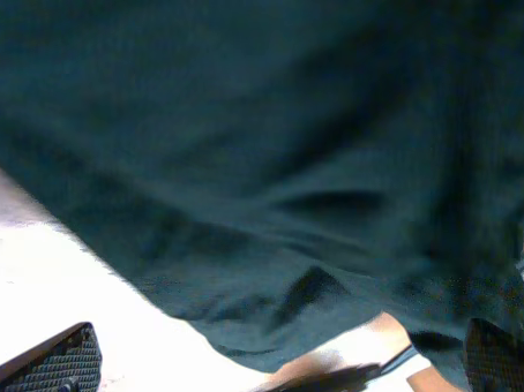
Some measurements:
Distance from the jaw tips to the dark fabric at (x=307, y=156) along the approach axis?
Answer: 0.049 meters
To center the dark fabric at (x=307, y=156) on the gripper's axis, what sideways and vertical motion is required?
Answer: 0.009 meters to the right; 0.033 meters up
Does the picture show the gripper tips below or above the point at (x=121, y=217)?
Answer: below
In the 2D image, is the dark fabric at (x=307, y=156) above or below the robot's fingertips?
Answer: above
